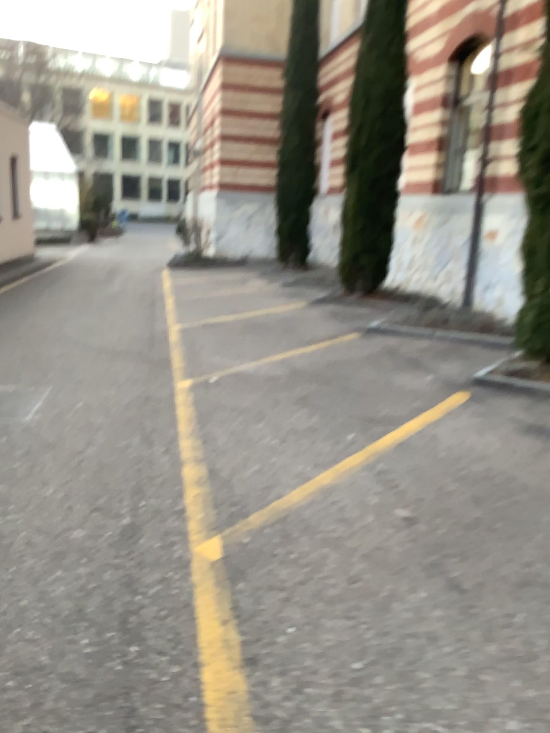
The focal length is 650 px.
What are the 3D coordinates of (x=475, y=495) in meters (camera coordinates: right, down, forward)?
(1.15, 0.74, 3.72)

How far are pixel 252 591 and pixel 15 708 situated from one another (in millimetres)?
1012

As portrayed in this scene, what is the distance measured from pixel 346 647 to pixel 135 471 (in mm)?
1974

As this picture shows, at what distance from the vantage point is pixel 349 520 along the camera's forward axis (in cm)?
343

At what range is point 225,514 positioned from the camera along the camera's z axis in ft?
11.4

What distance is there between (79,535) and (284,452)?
61.9 inches

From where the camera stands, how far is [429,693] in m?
2.16

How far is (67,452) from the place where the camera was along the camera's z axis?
426cm

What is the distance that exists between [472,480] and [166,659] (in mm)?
2276

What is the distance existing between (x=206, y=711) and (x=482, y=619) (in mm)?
1184

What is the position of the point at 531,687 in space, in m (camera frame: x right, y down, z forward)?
(0.87, 1.09, 2.21)

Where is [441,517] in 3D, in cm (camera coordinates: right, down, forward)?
(89, 81, 347)

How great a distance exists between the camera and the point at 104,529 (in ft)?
10.6

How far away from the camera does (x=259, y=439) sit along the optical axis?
180 inches

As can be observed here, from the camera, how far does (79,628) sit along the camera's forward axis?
247 centimetres

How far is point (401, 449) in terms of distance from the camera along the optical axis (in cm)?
438

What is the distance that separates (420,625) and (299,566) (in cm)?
61

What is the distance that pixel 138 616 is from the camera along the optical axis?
256 cm
